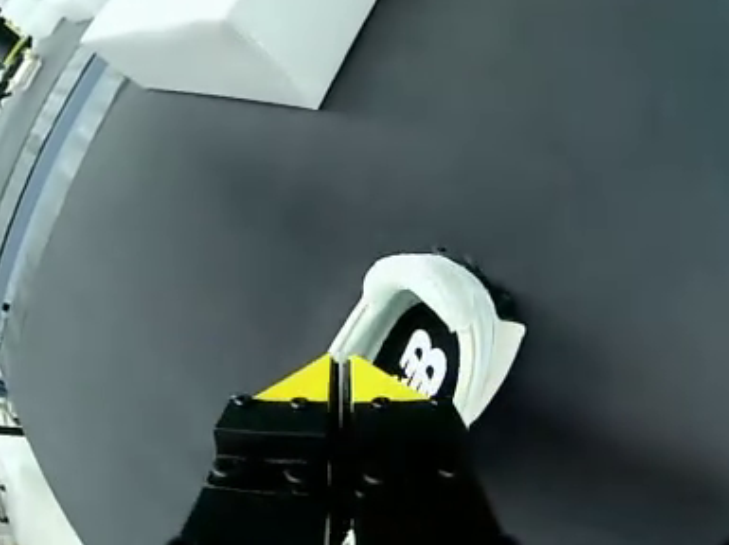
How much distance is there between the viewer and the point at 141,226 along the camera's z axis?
42.8cm

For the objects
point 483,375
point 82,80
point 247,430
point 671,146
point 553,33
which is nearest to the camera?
point 247,430

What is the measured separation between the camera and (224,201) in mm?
375

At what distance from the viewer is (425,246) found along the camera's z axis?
282mm

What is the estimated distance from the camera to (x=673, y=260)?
20.7cm

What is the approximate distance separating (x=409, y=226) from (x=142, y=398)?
1.086ft

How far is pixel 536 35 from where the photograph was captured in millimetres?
274

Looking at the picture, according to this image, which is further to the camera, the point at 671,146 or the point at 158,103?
the point at 158,103

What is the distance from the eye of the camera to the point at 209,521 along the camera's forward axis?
0.187 ft

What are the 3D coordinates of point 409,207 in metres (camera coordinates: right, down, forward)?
(0.034, -0.048, 0.293)

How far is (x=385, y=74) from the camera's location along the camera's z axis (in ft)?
1.073

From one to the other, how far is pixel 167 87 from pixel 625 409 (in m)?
0.616

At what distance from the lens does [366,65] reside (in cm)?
33.9

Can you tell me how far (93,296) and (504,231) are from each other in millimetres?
499

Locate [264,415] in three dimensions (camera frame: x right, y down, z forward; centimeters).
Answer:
(-2.2, 3.3, 8.6)

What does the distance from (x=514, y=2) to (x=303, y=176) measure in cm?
26.0

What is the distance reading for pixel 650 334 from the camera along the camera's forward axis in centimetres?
20.7

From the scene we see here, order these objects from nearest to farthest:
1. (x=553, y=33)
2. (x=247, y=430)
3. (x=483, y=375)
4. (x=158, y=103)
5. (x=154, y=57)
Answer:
(x=247, y=430)
(x=483, y=375)
(x=553, y=33)
(x=154, y=57)
(x=158, y=103)

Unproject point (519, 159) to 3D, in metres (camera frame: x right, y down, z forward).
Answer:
(0.114, -0.078, 0.265)

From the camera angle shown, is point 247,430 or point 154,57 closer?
point 247,430

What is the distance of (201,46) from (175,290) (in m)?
0.242

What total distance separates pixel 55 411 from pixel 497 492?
602 millimetres

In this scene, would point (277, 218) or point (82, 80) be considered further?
point (82, 80)
